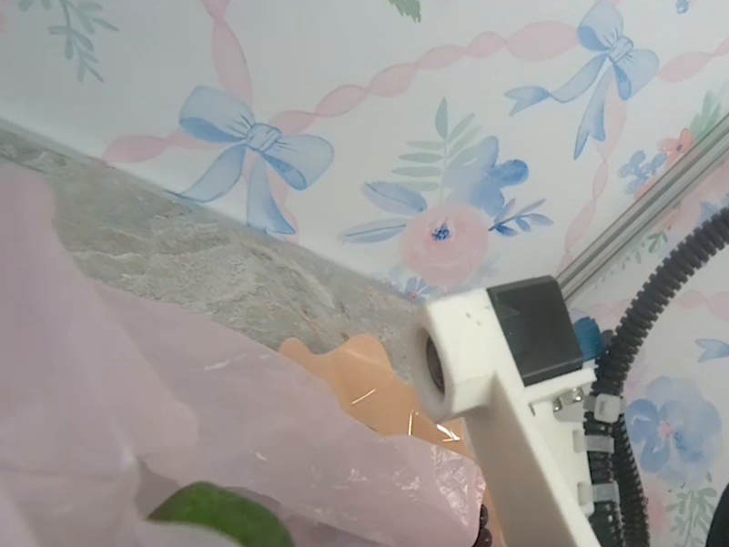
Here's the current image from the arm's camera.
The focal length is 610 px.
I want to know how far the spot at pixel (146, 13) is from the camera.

It's roughly 0.579 meters from the lens.

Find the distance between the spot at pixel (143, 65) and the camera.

The camera is 0.603 meters from the spot at pixel (143, 65).

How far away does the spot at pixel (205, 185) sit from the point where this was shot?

Estimated at 0.690 meters.

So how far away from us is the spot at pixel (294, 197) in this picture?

The depth is 0.725 meters.

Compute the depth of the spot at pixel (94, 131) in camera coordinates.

Approximately 0.628 meters.

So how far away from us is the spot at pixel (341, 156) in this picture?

It's about 0.707 meters away.

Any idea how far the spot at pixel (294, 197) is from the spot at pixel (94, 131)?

Estimated: 0.179 meters.

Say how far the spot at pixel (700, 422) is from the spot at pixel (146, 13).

0.734 meters

